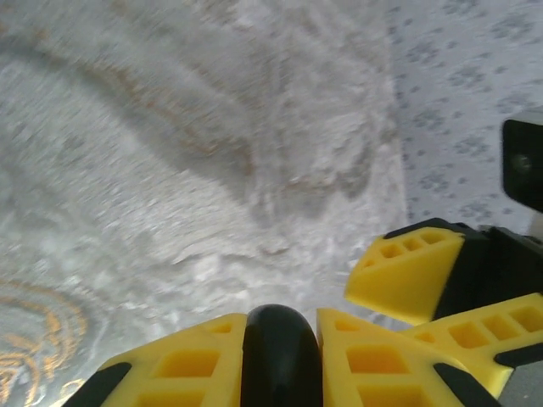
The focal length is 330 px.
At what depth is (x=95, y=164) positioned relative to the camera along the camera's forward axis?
0.550 ft

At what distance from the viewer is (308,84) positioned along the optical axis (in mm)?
328

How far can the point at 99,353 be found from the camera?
6.58 inches

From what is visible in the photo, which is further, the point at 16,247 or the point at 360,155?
the point at 360,155

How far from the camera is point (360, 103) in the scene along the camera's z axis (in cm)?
42.7

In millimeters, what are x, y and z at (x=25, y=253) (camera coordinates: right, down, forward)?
(-106, 22, 144)

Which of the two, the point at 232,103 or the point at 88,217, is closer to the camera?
the point at 88,217

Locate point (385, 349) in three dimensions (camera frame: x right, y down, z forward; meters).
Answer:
(0.024, 0.030, 0.067)

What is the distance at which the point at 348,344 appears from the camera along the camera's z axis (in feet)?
0.22

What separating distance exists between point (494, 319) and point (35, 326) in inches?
6.89

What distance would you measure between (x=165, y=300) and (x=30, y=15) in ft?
0.51

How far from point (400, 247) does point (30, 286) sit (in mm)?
162

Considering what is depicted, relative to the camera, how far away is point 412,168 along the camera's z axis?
2.022 ft

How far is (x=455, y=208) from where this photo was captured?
0.59m

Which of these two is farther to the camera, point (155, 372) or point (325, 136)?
point (325, 136)

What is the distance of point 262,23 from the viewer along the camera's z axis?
10.76 inches

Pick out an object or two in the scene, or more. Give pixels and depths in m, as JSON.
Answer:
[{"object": "charging case", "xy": [281, 365], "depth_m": 0.067}]
